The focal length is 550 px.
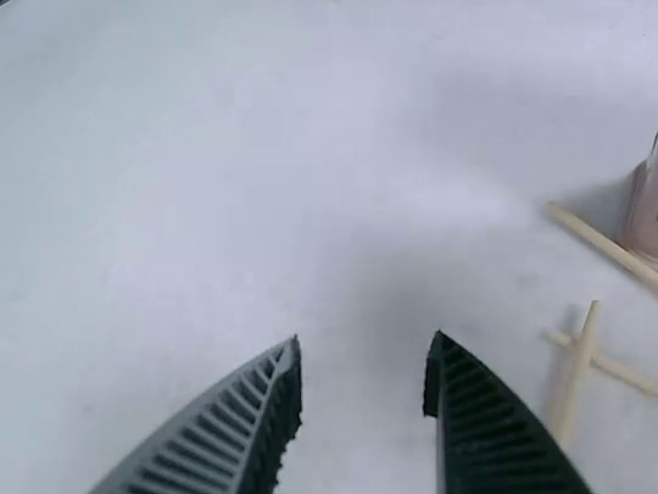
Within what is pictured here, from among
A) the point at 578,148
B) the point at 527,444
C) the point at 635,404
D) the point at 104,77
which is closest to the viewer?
the point at 527,444

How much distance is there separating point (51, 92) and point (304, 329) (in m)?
0.294

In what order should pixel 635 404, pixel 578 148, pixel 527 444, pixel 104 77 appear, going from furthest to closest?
pixel 104 77 > pixel 578 148 > pixel 635 404 > pixel 527 444

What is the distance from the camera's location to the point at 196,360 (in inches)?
9.36

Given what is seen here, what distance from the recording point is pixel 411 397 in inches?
8.31

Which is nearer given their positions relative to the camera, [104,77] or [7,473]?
[7,473]

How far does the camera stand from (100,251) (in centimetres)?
29.0

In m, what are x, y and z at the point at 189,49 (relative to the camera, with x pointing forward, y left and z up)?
(0.410, 0.104, 0.147)

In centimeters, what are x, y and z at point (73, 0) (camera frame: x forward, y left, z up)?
(49.8, 23.0, 22.2)

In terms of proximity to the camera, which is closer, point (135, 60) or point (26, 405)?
point (26, 405)

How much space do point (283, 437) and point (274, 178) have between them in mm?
206

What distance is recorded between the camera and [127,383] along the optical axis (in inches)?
9.33

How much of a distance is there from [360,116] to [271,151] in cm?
5.7

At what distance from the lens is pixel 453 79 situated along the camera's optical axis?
1.092 feet

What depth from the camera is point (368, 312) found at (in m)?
0.238

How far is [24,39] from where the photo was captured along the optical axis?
468 mm

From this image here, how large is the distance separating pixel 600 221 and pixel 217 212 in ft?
0.614

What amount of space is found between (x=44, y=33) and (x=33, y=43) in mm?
15

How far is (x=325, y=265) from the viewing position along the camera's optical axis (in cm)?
25.9

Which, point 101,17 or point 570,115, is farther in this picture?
point 101,17

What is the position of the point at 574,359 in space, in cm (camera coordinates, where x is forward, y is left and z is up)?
(21.0, -9.3, -4.3)

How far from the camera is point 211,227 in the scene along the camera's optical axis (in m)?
0.288

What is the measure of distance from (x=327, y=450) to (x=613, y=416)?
0.102m
